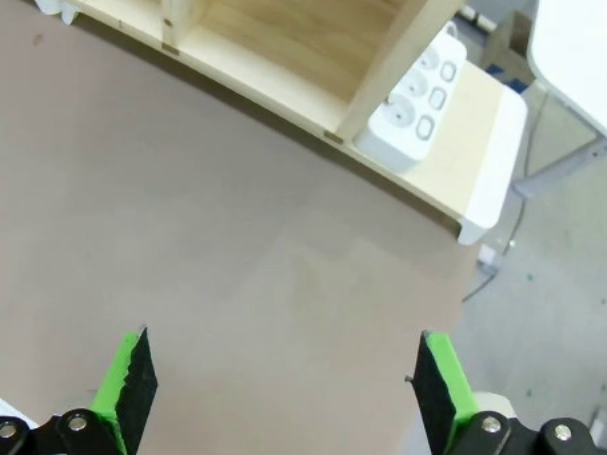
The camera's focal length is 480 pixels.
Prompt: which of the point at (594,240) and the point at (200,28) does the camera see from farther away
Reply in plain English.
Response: The point at (594,240), it's more distant.

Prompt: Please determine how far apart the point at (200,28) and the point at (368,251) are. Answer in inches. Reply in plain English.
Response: 11.7 in or so.

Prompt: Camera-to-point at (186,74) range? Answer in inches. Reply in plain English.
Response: Maybe 20.6 in.

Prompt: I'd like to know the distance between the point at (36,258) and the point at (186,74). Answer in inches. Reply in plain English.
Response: ~10.4 in

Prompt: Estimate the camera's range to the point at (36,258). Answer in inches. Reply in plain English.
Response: About 17.2 in.

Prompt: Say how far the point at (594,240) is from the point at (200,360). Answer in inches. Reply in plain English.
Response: It's about 72.9 in.

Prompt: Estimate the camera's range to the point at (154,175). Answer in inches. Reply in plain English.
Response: The point at (154,175) sits about 19.2 in away.

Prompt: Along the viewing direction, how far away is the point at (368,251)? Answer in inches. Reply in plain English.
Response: 20.7 in.

